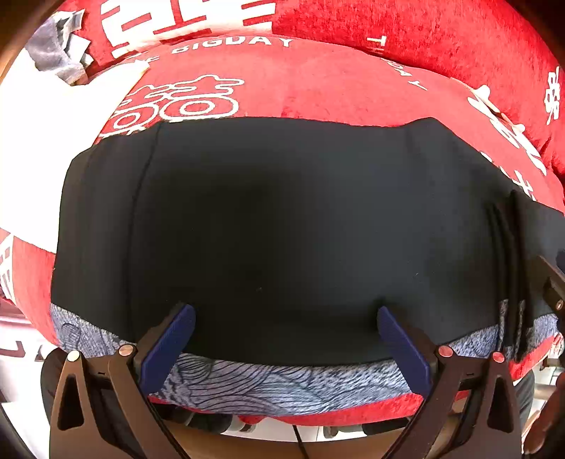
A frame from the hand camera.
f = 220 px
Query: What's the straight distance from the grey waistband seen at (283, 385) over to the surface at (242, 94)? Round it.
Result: A straight line from the grey waistband seen at (283, 385) to the surface at (242, 94) would be 26 centimetres long.
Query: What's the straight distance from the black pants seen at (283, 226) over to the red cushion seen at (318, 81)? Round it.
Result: A straight line from the black pants seen at (283, 226) to the red cushion seen at (318, 81) would be 22 centimetres long.
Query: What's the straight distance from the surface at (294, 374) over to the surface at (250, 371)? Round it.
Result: A straight line from the surface at (294, 374) to the surface at (250, 371) would be 2 centimetres long.
